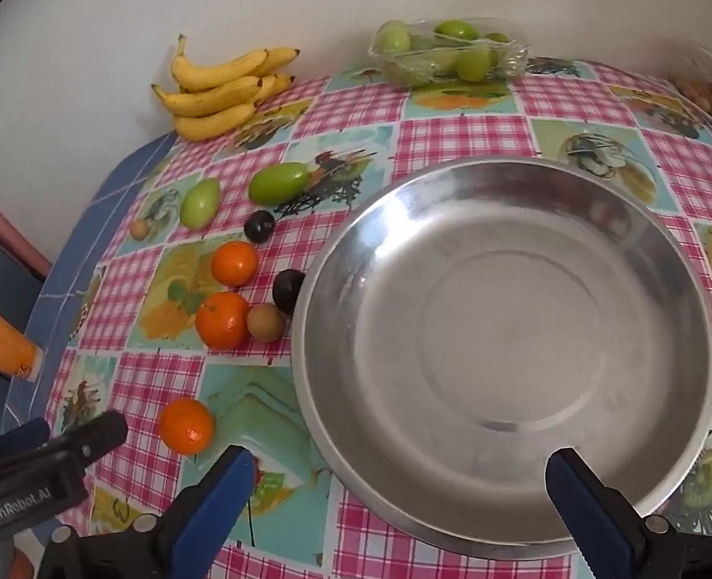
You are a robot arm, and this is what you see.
Could you figure out which of pixel (349, 264) and pixel (457, 362) is farther away? pixel (349, 264)
Which lies at a shorter distance from the camera: pixel (167, 141) or pixel (395, 204)? pixel (395, 204)
Do you think pixel (585, 480) or pixel (228, 90) is closer to the camera? pixel (585, 480)
Tell me how far it is between pixel (395, 204) and pixel (457, 362). about 109 mm
